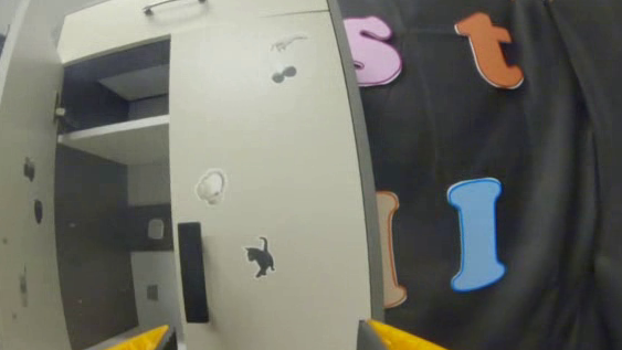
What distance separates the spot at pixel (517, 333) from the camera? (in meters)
approximately 0.785 meters

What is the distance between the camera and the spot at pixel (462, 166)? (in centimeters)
approximately 83.6 centimeters

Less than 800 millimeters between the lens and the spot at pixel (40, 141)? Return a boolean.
true

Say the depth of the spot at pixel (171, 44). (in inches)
approximately 19.9 inches

